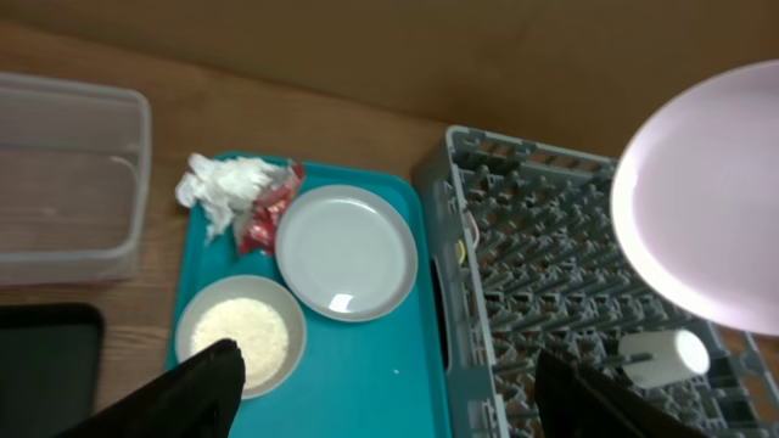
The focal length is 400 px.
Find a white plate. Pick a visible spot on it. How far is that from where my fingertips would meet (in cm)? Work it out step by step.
Where the fingertips would meet: at (386, 359), depth ≈ 9.5 cm
White plate: at (345, 239), depth ≈ 52.7 cm
Forward = object depth - fingertip depth = 52.7 - 9.5 = 43.2 cm
Right of the fingertips ≈ -6.0 cm
Down from the fingertips ≈ -0.8 cm
Total distance = √(forward² + right² + down²) = √(43.2² + (-6.0)² + (-0.8)²) = 43.6 cm
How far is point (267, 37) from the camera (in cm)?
54.2
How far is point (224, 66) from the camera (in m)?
0.581
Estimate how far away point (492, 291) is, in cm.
57.0
